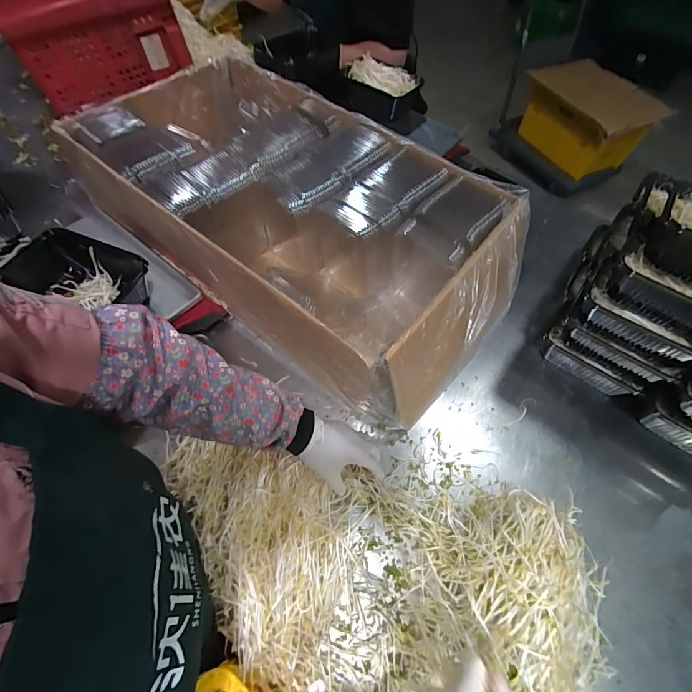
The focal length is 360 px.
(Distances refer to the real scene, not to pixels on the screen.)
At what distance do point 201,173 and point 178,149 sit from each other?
7.2cm

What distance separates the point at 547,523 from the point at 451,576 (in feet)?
0.469

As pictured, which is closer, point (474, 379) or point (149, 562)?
point (149, 562)

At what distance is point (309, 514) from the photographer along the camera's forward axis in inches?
19.34

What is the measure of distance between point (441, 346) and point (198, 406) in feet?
1.080

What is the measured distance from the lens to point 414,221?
0.572m

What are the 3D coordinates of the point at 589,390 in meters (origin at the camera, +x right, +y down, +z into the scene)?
(0.439, 0.080, 0.644)

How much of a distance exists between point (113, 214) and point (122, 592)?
0.653m

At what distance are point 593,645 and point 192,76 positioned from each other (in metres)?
1.176

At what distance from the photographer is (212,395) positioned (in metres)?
0.400

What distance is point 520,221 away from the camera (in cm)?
56.7

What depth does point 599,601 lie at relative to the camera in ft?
1.551

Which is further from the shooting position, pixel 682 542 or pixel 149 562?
pixel 682 542

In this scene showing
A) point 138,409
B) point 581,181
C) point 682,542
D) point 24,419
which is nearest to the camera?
point 24,419

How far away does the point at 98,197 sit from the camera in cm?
67.1

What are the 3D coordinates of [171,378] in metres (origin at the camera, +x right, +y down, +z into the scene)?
(-0.183, 0.034, 0.375)

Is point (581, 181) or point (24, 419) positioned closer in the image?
point (24, 419)

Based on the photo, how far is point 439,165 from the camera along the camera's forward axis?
0.655m

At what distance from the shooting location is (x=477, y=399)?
627 mm

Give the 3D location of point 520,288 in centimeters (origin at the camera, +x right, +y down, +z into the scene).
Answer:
(37.4, -12.2, 76.6)

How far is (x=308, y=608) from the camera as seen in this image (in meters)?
0.437

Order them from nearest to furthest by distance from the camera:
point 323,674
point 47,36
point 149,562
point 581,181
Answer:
point 149,562
point 323,674
point 47,36
point 581,181

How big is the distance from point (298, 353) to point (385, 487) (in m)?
0.244
